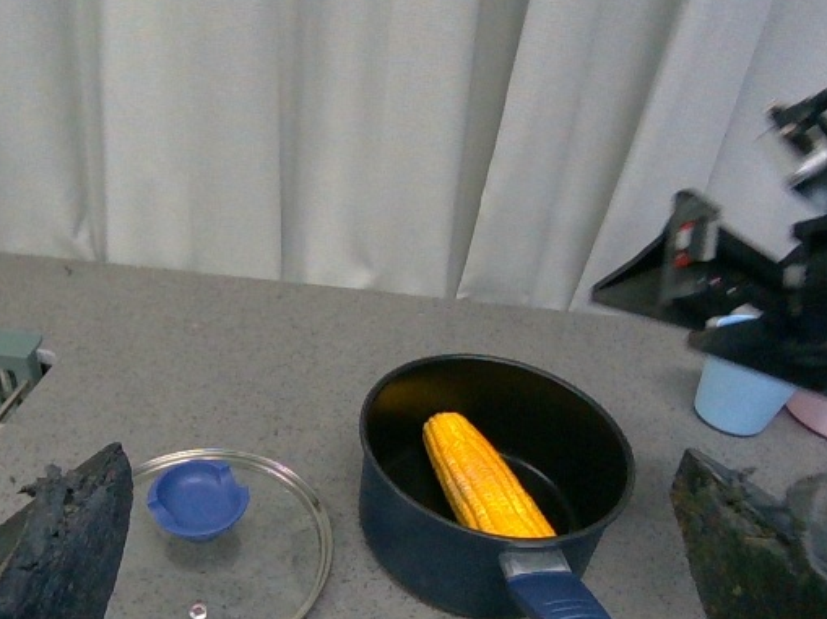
Along the gripper's pointing direction, the pot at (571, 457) lies ahead of the fingertips by 27.4 cm.
The pot is positioned to the gripper's right.
